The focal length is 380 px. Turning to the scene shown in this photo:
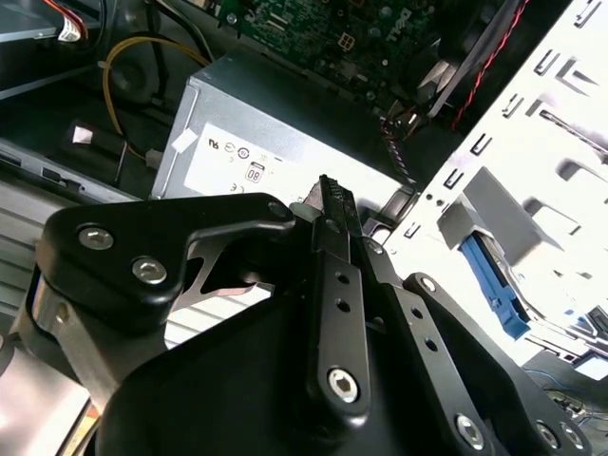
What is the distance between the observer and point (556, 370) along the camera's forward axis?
1717 mm

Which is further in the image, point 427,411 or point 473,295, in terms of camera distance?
point 473,295

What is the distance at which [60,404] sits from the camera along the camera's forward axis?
1.376ft

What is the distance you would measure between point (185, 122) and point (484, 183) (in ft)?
0.899

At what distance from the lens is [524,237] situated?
264mm

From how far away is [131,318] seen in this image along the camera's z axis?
69mm

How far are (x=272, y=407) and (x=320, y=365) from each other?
1.1 centimetres

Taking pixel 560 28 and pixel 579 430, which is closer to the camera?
pixel 579 430

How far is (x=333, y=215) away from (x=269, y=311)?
0.058 m

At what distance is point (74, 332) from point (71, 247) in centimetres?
1.6

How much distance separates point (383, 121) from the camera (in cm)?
32.8

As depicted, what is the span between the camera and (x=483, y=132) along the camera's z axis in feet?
0.607

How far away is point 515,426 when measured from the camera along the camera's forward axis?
0.076 metres

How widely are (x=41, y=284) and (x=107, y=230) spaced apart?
16mm

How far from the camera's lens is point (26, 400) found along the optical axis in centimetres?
39.6

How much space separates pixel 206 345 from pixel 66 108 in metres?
0.311

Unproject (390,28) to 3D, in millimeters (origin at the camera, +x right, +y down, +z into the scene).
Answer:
(70, -156, 297)

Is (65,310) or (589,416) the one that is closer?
(65,310)

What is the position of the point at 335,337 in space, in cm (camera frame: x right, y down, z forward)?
(0.6, 2.2, 7.2)

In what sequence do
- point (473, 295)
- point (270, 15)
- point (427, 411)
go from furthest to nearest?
point (473, 295)
point (270, 15)
point (427, 411)

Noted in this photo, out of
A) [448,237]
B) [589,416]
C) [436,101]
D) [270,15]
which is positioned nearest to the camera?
[436,101]

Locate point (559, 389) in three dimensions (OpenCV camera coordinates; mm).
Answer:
(1238, 790, 1797)

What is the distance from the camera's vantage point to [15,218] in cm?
22.6
